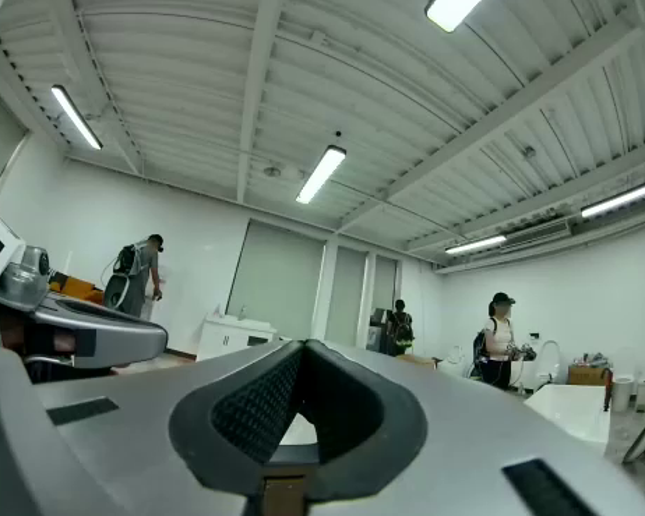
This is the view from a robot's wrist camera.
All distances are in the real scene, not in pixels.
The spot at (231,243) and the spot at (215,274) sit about 60 centimeters from each other.
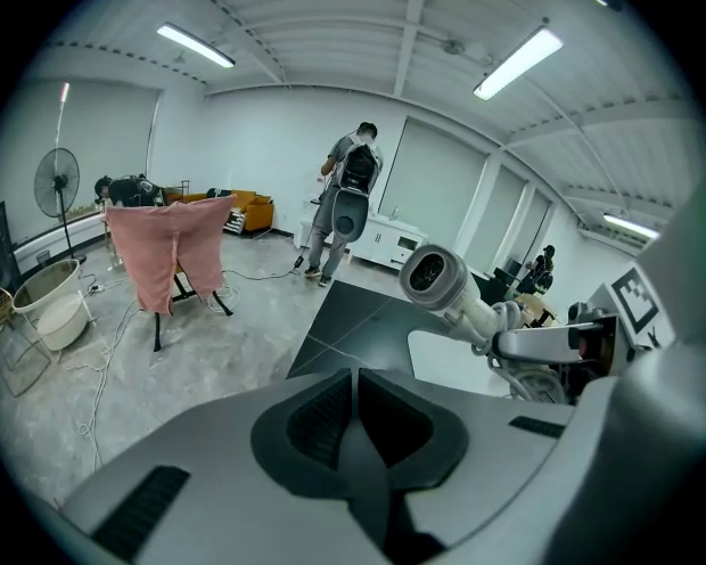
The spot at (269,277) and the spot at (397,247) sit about 180 centimeters from each other.
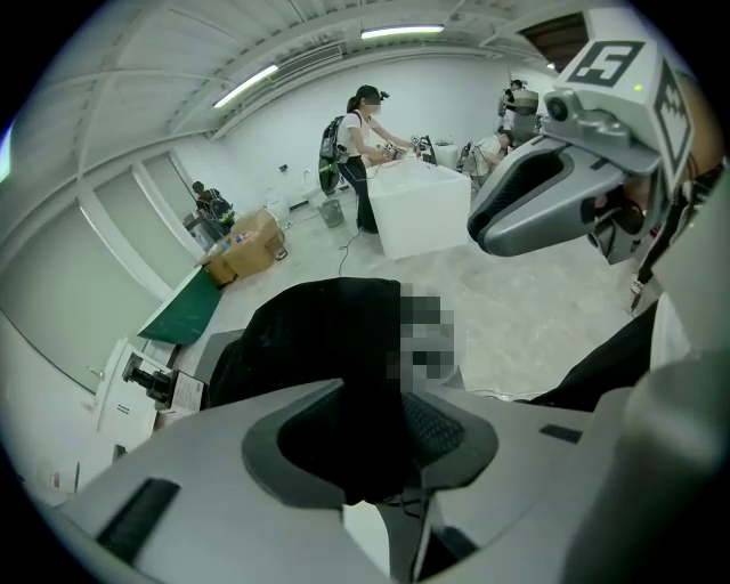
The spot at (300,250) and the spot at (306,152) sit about 271 centimeters from each other.
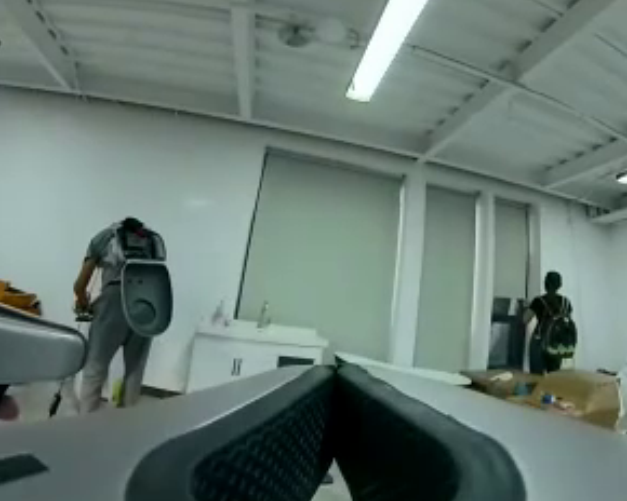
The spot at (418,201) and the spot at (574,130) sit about 179 centimeters from each other.
